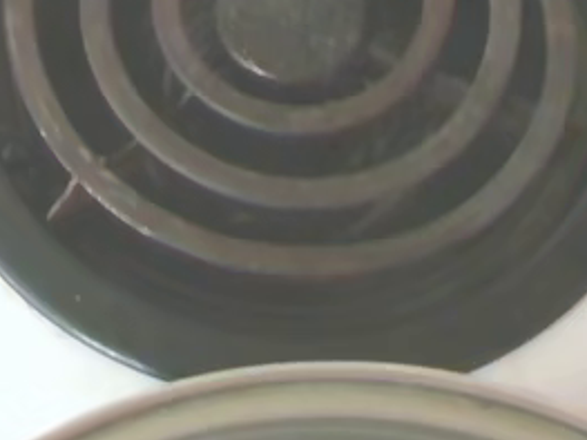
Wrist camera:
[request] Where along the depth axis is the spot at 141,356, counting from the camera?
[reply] 28.3 cm
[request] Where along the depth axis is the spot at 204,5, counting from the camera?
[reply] 31.1 cm
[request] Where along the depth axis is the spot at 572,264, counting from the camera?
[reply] 30.5 cm
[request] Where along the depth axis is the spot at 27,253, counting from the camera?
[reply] 29.0 cm
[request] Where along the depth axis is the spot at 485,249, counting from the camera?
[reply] 30.1 cm
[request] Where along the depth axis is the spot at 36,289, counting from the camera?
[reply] 28.7 cm
